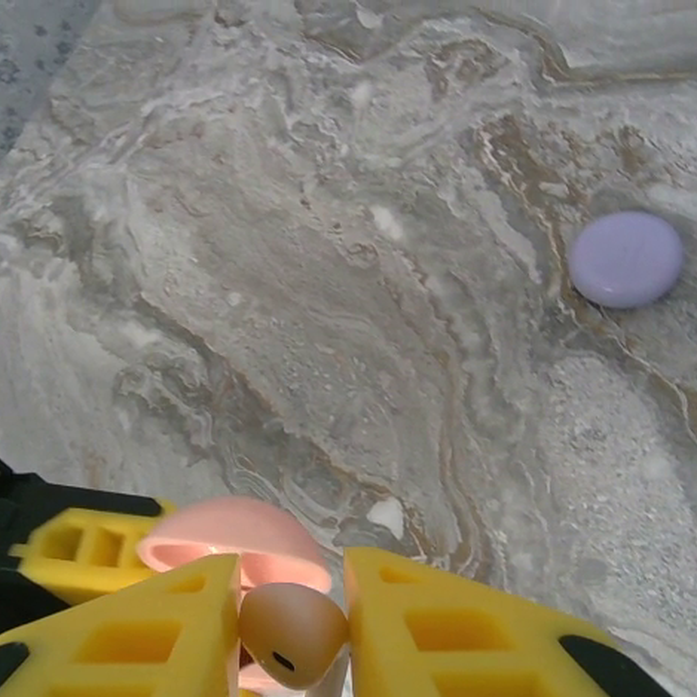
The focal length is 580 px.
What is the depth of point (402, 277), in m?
0.35
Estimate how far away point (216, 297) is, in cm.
40.6
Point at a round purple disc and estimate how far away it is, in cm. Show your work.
Position in the image: (626, 259)
Edge pixels: (620, 213), (632, 307)
Span in the image = sqrt((632 - 620)**2 + (307 - 213)**2) = 95 px
Actual span ~ 4.8 cm
Depth = focal length * actual span / span in the image = 580 * 4.8 / 95 = 29.3 cm
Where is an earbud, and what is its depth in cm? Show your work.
Position in the image: (294, 630)
Edge pixels: (265, 669), (313, 589)
Span in the image = sqrt((313 - 265)**2 + (669 - 589)**2) = 93 px
Actual span ~ 1.4 cm
Depth = focal length * actual span / span in the image = 580 * 1.4 / 93 = 8.7 cm
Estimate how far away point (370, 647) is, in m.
0.07
